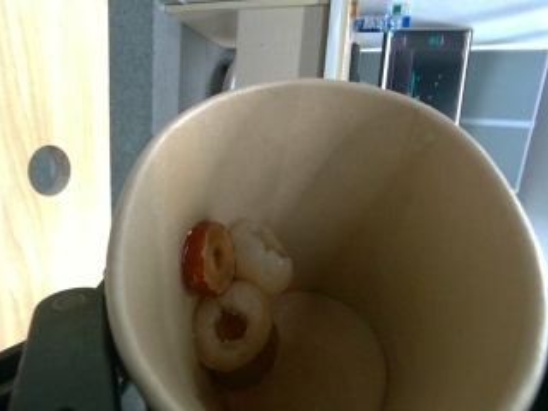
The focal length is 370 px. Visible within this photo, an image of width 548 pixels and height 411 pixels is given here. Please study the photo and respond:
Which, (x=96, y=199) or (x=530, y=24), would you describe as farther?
(x=530, y=24)

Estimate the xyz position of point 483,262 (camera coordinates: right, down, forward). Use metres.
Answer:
(0.045, 0.012, 0.080)

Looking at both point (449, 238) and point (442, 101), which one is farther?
point (442, 101)

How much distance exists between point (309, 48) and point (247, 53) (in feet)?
0.79

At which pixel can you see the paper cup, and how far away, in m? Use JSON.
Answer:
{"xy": [418, 213], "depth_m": 0.102}

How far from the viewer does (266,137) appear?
0.11 m

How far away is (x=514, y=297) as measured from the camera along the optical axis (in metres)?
0.07

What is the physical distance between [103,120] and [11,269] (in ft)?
0.60

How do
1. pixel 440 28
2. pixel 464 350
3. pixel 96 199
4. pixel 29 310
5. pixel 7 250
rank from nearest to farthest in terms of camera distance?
1. pixel 464 350
2. pixel 7 250
3. pixel 29 310
4. pixel 96 199
5. pixel 440 28

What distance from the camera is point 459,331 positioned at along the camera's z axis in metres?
0.08

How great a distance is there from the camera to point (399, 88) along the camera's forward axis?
1688mm

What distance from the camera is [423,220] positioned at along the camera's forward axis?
0.328 feet

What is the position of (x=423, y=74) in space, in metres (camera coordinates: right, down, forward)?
(0.659, -0.577, 1.645)

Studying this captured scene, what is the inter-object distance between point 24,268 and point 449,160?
0.38 metres

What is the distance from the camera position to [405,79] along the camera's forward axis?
1673mm

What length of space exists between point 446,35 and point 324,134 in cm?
177.6

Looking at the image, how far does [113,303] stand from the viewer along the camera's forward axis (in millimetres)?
62

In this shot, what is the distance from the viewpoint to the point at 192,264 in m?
0.10
